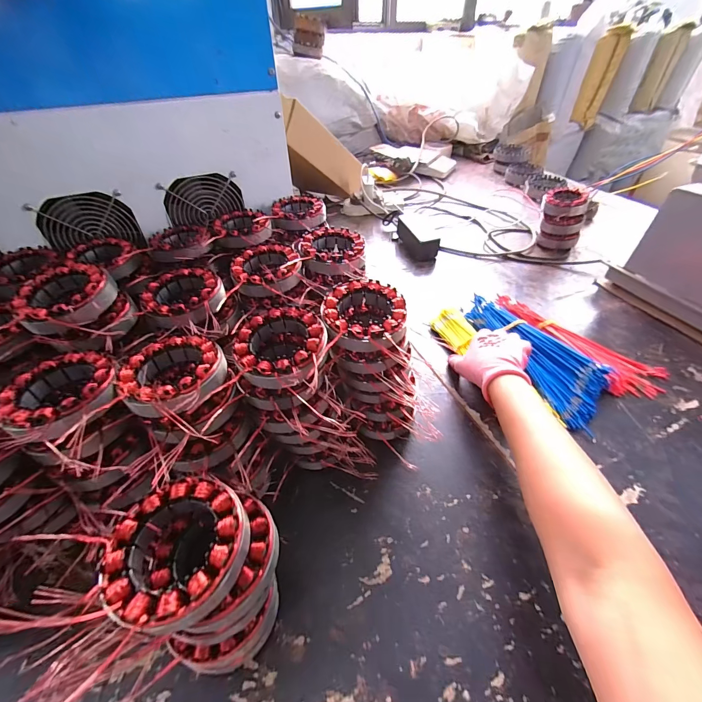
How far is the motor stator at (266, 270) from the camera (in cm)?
42.1
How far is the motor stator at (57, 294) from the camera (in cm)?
34.6
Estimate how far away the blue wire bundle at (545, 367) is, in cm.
51.4
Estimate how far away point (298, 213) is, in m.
0.536
